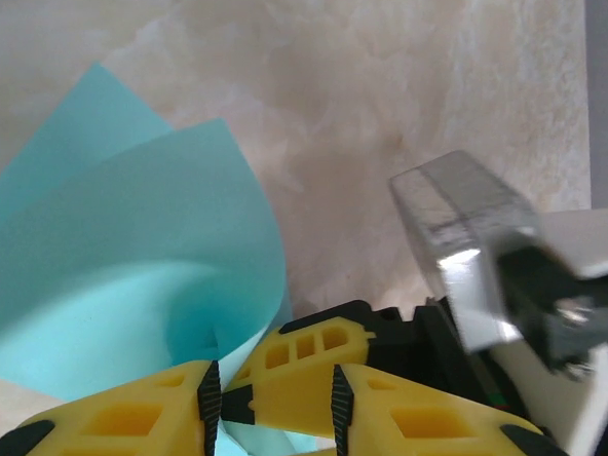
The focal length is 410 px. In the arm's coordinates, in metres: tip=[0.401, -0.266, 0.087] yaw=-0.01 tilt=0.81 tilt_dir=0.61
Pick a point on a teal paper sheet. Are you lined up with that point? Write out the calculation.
Teal paper sheet: at (126, 262)
Going straight down, the gripper lands at: (156, 327)
Error right in the picture ≈ -0.012 m
Error up in the picture ≈ 0.024 m
Picture right, in the arm's axes = (cos(yaw), sin(yaw)) = (cos(-0.01), sin(-0.01)) = (1.000, -0.010)
Picture up, in the arm's axes = (-sin(yaw), cos(yaw)) = (0.010, 1.000)
Move = error right * picture right + error up * picture up = -0.012 * (1.000, -0.010) + 0.024 * (0.010, 1.000) = (-0.012, 0.024) m
New position = tip + move = (0.401, -0.266) + (-0.012, 0.024) = (0.389, -0.242) m
Length of the move = sqrt((-0.012)^2 + 0.024^2) = 0.027 m
Lined up (within 0.02 m)? 0.027 >= 0.02, so no
